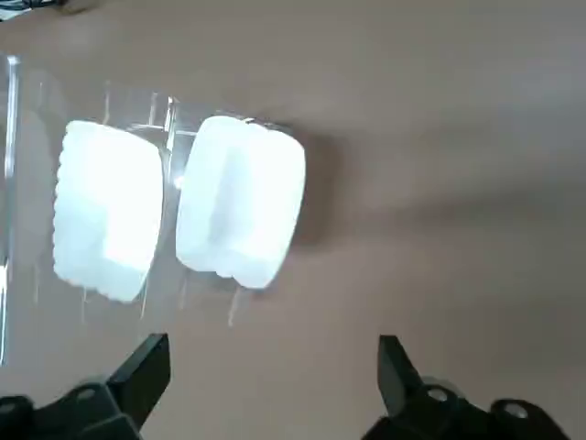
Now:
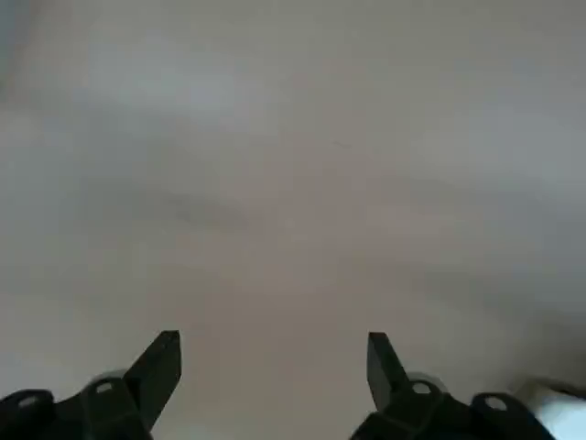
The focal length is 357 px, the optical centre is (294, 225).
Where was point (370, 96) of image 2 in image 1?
out of view
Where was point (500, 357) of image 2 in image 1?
out of view
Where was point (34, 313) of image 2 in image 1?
[322, 412]
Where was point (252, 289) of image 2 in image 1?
[555, 315]
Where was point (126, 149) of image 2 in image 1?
[381, 228]
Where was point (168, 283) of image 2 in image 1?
[458, 339]
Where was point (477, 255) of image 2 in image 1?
out of view
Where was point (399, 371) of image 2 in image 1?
on the gripper
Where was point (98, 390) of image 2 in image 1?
on the gripper
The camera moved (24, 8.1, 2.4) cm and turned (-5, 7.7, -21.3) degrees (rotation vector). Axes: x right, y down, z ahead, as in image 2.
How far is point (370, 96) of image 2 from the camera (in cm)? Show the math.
Match in image 1: out of view, so can't triangulate
Depth by eye ≈ 35.4 cm
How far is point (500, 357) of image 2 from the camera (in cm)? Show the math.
Match in image 1: out of view, so can't triangulate
Depth by eye ≈ 38.7 cm
